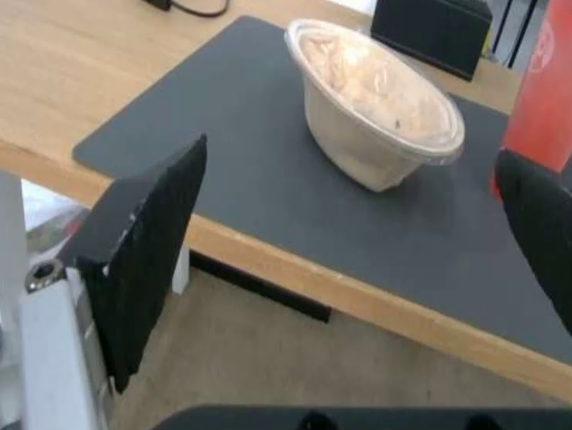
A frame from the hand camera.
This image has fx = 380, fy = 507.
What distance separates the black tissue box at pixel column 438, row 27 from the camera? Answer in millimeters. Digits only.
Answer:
663
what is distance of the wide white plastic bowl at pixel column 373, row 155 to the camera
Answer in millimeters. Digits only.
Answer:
311
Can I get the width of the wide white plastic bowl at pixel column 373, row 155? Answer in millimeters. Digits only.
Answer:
143
